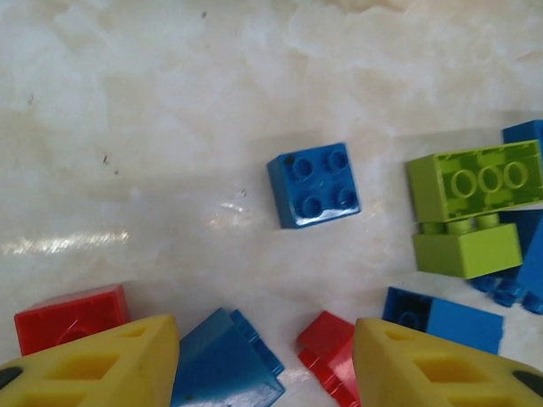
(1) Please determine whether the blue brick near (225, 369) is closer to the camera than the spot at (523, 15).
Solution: yep
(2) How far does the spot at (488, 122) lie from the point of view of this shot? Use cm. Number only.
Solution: 20.1
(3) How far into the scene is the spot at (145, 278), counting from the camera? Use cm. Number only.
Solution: 14.4
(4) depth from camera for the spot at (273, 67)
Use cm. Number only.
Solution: 16.7
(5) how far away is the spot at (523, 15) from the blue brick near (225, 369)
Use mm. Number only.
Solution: 257
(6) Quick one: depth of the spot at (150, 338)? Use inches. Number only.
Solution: 3.0
